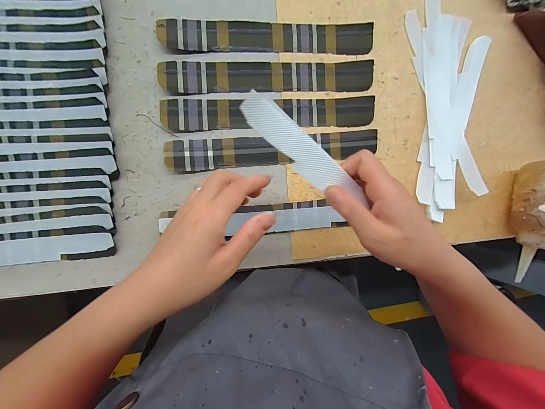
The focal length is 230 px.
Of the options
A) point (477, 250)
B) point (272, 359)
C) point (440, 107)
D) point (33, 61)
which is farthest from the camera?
point (477, 250)

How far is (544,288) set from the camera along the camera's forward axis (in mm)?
875

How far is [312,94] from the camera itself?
0.29m

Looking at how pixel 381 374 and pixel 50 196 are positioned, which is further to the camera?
pixel 50 196

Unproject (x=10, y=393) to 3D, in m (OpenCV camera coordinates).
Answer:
(-0.197, 0.143, 0.173)

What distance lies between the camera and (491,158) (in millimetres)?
337

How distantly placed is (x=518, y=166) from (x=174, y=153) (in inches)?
19.08

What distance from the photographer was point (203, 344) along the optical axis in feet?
0.54

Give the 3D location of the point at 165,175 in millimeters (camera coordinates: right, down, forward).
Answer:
(-125, -34, 267)

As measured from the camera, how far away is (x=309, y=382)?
14.5 centimetres

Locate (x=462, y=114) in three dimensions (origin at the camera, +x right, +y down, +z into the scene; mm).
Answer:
(259, -122, 313)

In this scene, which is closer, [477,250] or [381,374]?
[381,374]

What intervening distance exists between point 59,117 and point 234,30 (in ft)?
0.71

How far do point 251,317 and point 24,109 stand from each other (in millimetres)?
312

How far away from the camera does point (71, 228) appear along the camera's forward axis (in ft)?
0.82

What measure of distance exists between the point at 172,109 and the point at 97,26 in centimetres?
10.6

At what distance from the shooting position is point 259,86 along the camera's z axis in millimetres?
280

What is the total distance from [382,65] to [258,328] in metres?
0.35

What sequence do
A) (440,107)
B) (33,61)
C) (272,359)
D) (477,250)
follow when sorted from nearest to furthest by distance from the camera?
(272,359) < (33,61) < (440,107) < (477,250)

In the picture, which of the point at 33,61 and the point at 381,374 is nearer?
the point at 381,374

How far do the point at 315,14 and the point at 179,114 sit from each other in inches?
8.30

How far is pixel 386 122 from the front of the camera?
0.31 m

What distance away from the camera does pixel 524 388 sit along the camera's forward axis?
186 mm
